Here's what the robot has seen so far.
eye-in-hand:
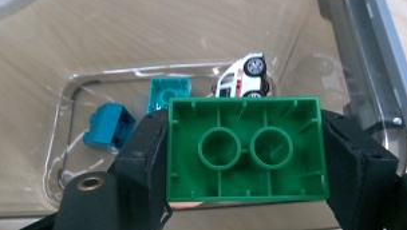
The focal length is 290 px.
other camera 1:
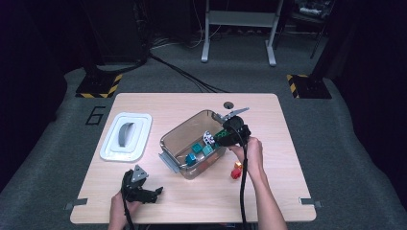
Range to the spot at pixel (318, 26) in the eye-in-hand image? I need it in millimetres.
163mm
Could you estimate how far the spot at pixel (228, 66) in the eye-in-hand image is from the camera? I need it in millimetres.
268mm
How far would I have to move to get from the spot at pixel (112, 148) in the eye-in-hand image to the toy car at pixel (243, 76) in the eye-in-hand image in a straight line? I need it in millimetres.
112mm
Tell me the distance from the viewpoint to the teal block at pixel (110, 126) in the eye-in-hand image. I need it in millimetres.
218mm
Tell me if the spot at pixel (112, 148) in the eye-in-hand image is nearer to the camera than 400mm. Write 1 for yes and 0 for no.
1
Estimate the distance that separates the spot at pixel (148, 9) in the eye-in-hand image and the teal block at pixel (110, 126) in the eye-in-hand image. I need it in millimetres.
146mm
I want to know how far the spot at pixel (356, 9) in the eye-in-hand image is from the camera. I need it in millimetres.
130mm
